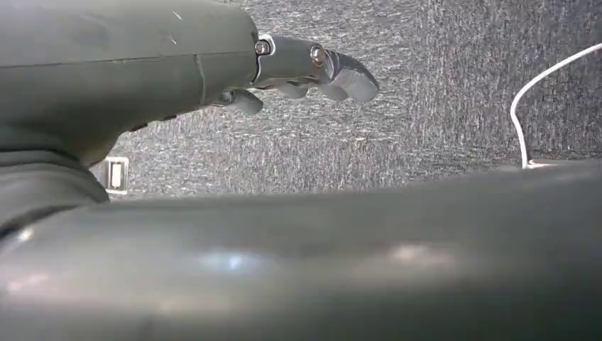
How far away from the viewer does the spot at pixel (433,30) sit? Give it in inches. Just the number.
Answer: 11.2
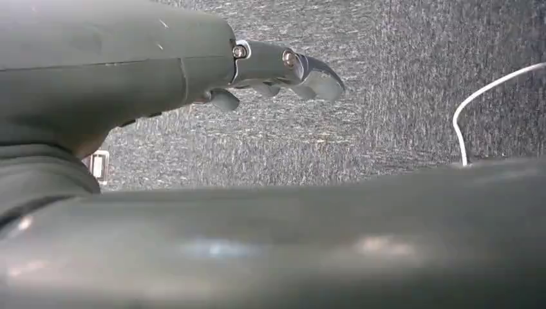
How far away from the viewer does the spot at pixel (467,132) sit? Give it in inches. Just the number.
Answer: 11.0
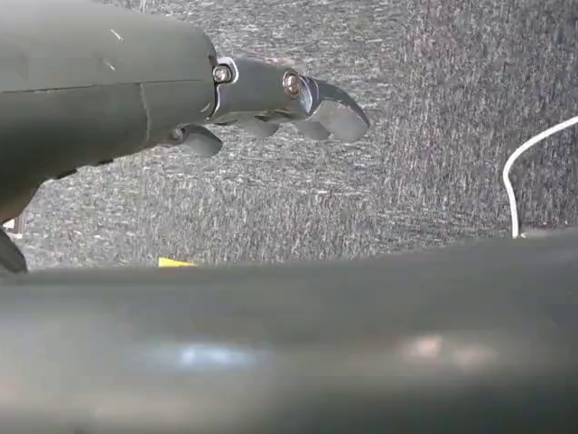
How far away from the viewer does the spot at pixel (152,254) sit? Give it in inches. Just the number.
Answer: 16.8
